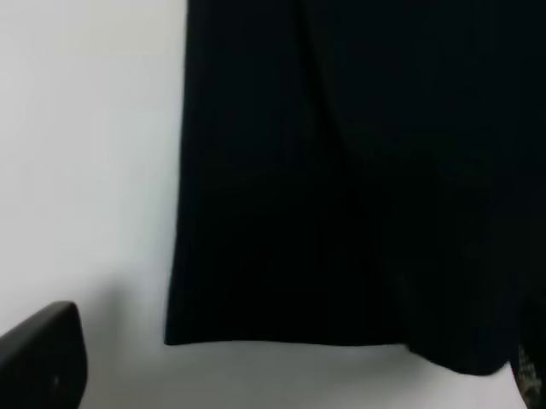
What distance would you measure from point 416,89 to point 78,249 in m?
0.13

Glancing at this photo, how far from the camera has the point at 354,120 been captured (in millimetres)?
190

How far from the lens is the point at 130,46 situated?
6.47 inches

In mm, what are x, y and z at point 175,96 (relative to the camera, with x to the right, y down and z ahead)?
(-32, -35, 172)

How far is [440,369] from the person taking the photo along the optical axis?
0.761ft

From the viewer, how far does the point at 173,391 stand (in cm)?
18.0

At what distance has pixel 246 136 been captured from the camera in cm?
18.0

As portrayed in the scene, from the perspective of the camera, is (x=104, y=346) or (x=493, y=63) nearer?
(x=104, y=346)

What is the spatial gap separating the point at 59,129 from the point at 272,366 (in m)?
0.11

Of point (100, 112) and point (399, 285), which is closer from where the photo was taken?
point (100, 112)

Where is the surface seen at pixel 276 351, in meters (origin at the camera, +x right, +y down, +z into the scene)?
(0.002, 0.056, 0.196)

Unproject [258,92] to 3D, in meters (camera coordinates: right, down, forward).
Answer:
(-0.005, -0.038, 0.181)

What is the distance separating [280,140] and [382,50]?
51mm

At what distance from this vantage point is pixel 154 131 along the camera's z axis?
0.558ft

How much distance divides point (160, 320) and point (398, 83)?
12.1 cm

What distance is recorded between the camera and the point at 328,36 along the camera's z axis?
0.606 ft

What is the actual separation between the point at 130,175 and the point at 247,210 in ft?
0.14

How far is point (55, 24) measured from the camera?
155 mm

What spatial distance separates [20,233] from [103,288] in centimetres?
3.0

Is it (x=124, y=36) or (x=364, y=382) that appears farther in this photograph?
(x=364, y=382)

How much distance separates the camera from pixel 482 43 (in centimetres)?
20.7
